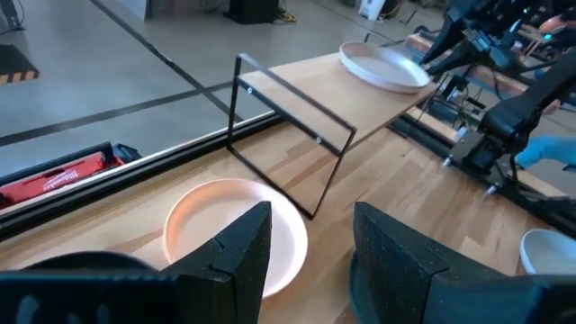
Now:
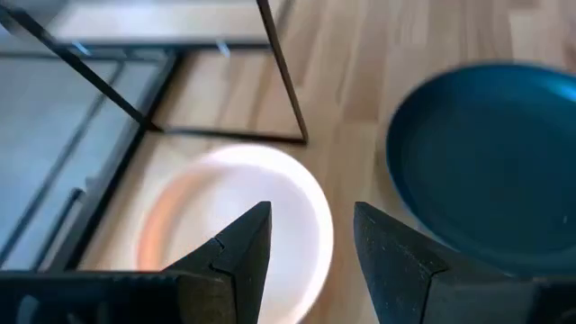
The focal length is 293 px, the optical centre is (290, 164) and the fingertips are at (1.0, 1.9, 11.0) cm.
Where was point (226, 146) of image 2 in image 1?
[266, 185]
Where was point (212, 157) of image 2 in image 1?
[254, 184]
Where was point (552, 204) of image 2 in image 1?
out of view
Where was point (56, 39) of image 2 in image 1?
[239, 75]
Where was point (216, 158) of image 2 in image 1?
[255, 187]
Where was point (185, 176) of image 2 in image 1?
[230, 184]
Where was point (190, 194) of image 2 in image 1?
[222, 197]
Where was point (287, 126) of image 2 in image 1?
[308, 201]
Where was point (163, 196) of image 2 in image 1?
[209, 186]
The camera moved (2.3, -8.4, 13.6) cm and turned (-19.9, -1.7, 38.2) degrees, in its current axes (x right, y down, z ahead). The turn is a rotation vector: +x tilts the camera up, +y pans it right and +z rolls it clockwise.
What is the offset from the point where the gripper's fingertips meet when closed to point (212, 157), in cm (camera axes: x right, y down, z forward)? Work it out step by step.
In image 1: (254, 184)
Lens distortion: small
Without the rotation = (254, 184) rotated by (19.9, 1.7, -38.2) degrees = (249, 104)
Parallax in y = 104 - 157 = -53 px
Pixels from centre = 104 - 164 = -60 px
Depth = (focal length * move down - pixels from centre * move ahead) / parallax = (293 * (-8.4) - (-60) * 13.6) / (-53) = (-2461.2 - (-816)) / (-53) = -1645.2 / (-53) = 31.0 cm
Right of the camera = (x - centre x) * depth / focal length = (212 - 290) * 31.0 / 293 = -8.3 cm
Down from the camera = (y - centre y) * depth / focal length = (157 - 164) * 31.0 / 293 = -0.7 cm
From the fingertips = (right, down, depth) - fingertips = (-8.3, -0.7, 31.0) - (1.0, 1.9, 11.0) = (-9.3, -2.6, 20.0) cm
Between the fingers? no
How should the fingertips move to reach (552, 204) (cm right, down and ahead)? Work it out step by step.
In image 1: out of view, so can't triangulate
Depth ≈ 23.2 cm
Right of the camera ≈ 21.1 cm
Down from the camera ≈ 3.3 cm
From the fingertips = (right, down, depth) - fingertips = (21.1, 3.3, 23.2) - (1.0, 1.9, 11.0) = (20.1, 1.4, 12.2) cm
Between the fingers? no
